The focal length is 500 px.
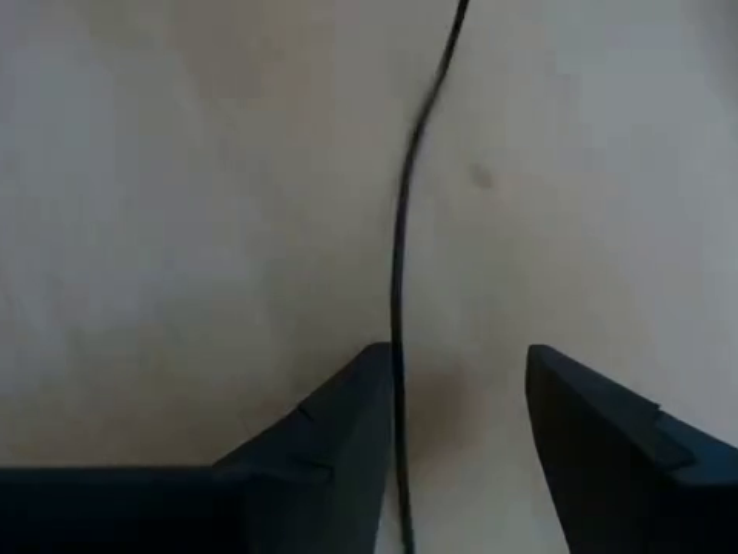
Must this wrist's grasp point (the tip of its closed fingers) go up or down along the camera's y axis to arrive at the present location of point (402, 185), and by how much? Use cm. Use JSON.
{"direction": "up", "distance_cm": 4.1}

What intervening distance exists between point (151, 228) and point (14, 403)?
4.1 cm

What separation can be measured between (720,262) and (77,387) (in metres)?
0.165

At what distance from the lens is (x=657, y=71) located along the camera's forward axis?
0.460 ft

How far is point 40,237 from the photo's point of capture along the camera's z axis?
0.102 meters

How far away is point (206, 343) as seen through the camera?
0.349 ft

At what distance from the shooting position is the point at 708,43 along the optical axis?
0.146m

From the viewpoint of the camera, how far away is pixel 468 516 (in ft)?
0.372

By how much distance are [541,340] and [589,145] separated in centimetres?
5.6

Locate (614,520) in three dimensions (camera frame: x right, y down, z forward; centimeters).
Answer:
(3.4, 3.4, 6.6)

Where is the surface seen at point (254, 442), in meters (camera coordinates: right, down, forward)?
(-0.014, 0.021, 0.065)

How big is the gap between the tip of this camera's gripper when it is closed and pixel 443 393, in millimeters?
11

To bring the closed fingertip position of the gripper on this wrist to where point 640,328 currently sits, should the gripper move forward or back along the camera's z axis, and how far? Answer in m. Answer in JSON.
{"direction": "forward", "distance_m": 0.021}

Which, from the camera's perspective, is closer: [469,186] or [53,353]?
[53,353]

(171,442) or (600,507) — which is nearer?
(600,507)

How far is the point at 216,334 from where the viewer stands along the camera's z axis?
0.107 metres

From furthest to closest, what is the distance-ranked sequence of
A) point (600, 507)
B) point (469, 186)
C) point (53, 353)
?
point (469, 186) > point (53, 353) > point (600, 507)

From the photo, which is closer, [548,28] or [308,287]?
[308,287]

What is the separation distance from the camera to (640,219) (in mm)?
133

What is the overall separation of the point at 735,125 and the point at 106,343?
180 millimetres

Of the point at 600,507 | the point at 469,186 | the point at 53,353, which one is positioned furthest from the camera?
the point at 469,186

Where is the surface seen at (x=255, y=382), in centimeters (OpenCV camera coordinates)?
(-2.4, 2.2, 10.7)

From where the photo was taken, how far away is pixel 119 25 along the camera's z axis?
4.32 inches

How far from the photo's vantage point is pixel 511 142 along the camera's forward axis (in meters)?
0.127

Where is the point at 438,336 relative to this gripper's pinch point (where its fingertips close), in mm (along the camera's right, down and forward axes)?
(-3, -5, 9)

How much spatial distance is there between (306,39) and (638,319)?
0.363 feet

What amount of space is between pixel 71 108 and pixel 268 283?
5.3 centimetres
